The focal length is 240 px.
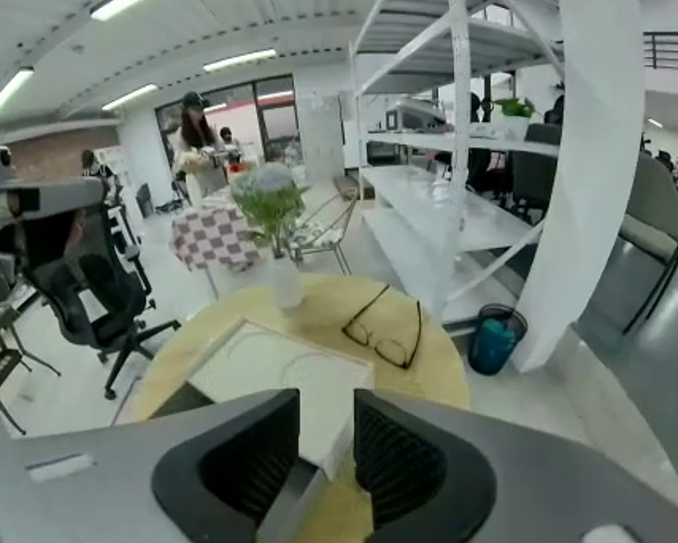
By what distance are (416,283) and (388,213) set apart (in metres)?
1.33

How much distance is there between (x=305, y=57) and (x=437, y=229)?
486.6 cm

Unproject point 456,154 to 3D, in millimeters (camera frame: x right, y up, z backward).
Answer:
(389, 380, -700)

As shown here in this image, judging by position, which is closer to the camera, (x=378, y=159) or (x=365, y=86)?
(x=365, y=86)

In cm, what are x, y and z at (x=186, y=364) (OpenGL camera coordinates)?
(-29.6, -18.4, -39.8)

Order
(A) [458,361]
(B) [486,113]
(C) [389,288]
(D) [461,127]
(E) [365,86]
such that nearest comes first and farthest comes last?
(A) [458,361], (C) [389,288], (D) [461,127], (E) [365,86], (B) [486,113]

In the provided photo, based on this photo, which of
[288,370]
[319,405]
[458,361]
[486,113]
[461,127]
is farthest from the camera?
[486,113]

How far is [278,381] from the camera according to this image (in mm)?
293

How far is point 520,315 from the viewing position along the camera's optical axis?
100.1 cm

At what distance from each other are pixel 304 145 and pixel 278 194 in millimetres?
4996

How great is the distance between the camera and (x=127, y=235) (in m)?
2.31

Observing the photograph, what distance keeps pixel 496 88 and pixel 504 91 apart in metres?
0.24

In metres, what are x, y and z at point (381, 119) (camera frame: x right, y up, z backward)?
(0.995, 3.385, -4.794)

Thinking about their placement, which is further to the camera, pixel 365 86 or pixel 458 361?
pixel 365 86

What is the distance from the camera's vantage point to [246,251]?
132.7 centimetres

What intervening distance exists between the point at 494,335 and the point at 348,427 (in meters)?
1.01

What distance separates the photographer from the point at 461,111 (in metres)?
0.62

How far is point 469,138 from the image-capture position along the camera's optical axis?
26.01 inches

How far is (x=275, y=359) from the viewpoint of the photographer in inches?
12.72

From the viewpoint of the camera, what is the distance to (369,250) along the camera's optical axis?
2264 mm

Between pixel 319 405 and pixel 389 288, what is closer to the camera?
pixel 319 405

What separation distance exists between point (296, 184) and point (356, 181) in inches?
172.19

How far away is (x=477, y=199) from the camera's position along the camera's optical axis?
1.42 metres
